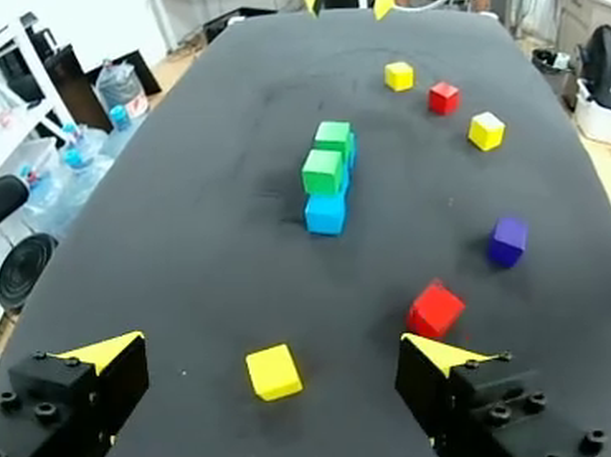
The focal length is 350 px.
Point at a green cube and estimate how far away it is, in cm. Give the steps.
Location: (322, 170)
Opposite edges: (323, 150), (323, 193)
Size in the image = 193 - 150 = 43 px
Real size ≈ 3.9 cm
Depth = focal length * real size / size in the image = 350 * 3.9 / 43 = 31.7 cm
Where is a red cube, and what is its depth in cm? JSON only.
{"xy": [436, 310], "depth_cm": 22.3}
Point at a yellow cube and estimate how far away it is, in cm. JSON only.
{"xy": [274, 376], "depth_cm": 21.9}
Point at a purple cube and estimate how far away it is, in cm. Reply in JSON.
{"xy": [509, 233], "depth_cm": 24.6}
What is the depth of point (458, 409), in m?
0.06
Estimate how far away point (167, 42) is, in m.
2.82
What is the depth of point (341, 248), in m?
0.31
